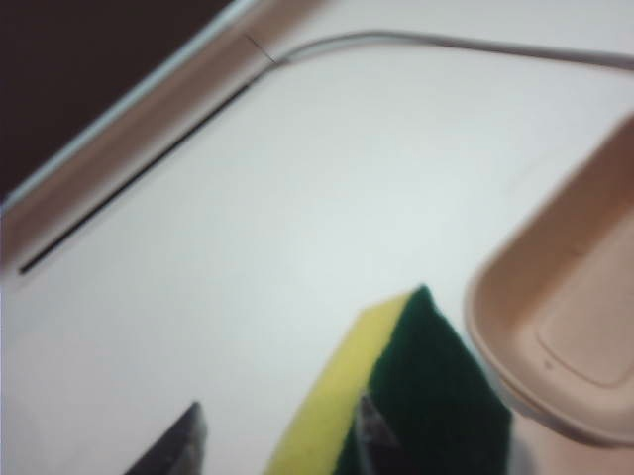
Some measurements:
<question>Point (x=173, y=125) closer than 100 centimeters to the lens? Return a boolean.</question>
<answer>true</answer>
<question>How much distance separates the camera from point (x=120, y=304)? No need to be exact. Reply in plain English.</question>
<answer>It's about 40 centimeters away.</answer>
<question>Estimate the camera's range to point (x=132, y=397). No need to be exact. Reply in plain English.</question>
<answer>Its depth is about 34 centimeters.</answer>
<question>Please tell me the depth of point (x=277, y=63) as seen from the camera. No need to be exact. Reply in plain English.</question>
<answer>I'd say 47 centimeters.</answer>
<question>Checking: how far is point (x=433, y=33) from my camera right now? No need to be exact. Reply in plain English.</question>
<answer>Approximately 40 centimeters.</answer>
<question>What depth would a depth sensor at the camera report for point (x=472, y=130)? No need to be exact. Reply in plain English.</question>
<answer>Roughly 33 centimeters from the viewpoint.</answer>
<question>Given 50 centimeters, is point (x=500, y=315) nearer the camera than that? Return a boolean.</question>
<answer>true</answer>
